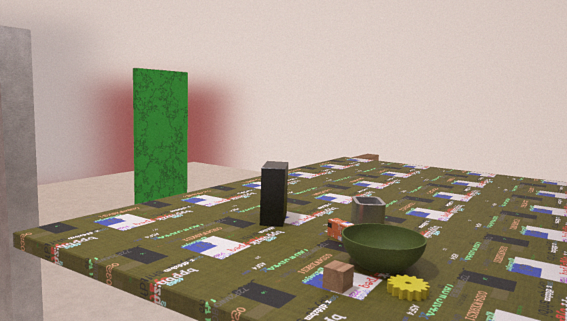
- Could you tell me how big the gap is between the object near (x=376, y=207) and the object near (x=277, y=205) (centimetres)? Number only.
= 14
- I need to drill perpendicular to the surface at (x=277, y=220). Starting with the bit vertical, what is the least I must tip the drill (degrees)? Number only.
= 90
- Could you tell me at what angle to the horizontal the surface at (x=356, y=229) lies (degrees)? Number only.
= 81
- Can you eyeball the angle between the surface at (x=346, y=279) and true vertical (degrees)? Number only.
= 0
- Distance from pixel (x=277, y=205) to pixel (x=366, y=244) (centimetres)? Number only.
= 21
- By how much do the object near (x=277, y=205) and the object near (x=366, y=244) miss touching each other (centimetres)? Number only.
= 18
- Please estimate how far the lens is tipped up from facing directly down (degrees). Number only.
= 82
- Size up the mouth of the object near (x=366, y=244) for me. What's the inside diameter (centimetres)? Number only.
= 13
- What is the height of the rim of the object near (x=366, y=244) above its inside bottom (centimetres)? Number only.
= 4
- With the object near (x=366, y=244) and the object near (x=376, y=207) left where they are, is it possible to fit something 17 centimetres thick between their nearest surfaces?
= no
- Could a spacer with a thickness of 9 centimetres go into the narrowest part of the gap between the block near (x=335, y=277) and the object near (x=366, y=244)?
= no
